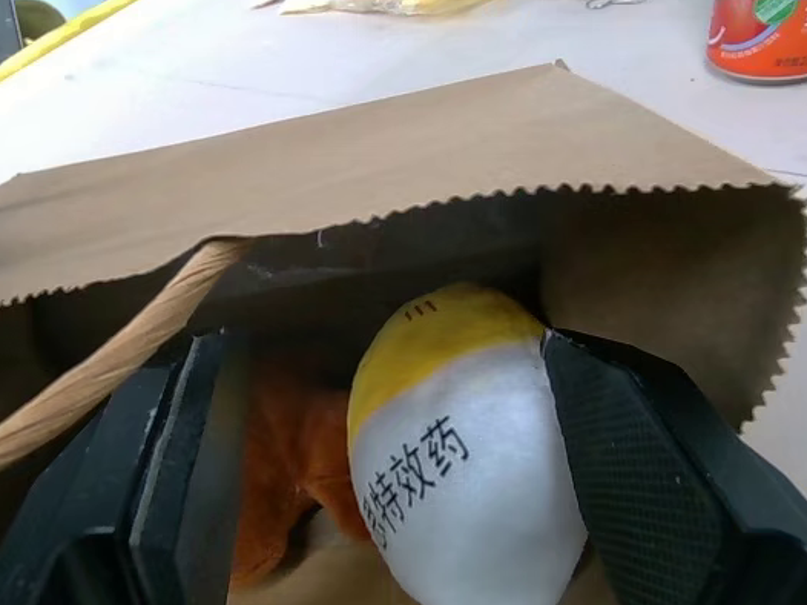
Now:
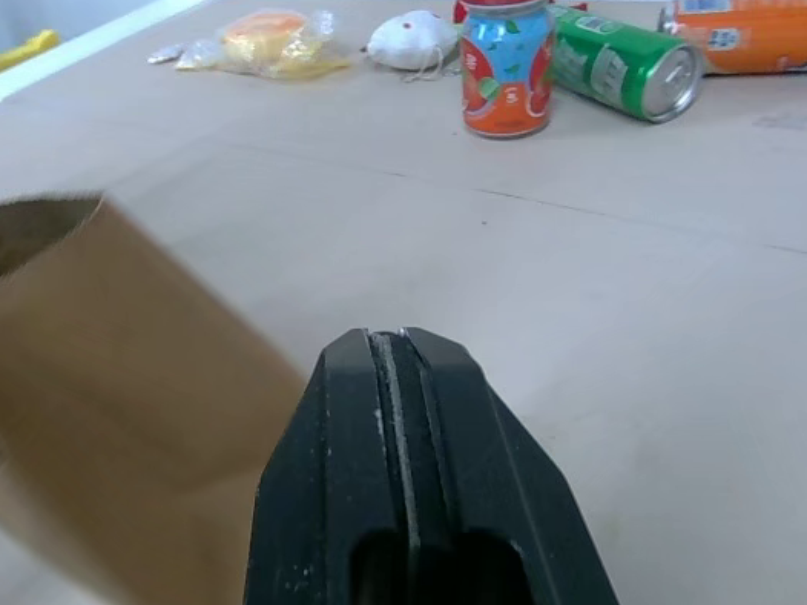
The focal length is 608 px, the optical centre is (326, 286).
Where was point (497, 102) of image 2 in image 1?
[786, 26]
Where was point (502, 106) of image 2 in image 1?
[793, 33]
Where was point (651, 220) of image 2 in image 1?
out of view
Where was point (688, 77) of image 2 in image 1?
out of view
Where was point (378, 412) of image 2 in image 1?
on the gripper
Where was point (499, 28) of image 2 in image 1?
out of view
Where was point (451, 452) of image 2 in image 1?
on the gripper
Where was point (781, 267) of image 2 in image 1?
out of view
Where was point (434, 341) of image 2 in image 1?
on the gripper
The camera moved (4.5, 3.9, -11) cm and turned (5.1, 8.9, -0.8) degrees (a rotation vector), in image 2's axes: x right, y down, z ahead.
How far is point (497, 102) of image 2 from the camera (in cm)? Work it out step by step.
Match in image 1: (786, 26)
Lens distortion: small
Corrected for the turn = (786, 26) rotated by (-5.1, -8.9, 0.8) degrees = (644, 114)
Shift in x = 644 - 497 = 147 px
Pixels from centre = 644 - 326 = 318 px
Depth = (focal length · move right - pixels from centre · move ahead) / shift = (608 · 4.5 - 318 · (-11)) / 147 = (2736 - (-3498)) / 147 = 6234 / 147 = 42.4 cm
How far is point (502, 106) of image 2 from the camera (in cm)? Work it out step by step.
Match in image 1: (793, 33)
Lens distortion: small
Corrected for the turn = (793, 33) rotated by (-5.1, -8.9, 0.8) degrees = (650, 120)
Shift in x = 650 - 502 = 148 px
Pixels from centre = 650 - 326 = 324 px
Depth = (focal length · move right - pixels from centre · move ahead) / shift = (608 · 4.5 - 324 · (-11)) / 148 = (2736 - (-3564)) / 148 = 6300 / 148 = 42.6 cm
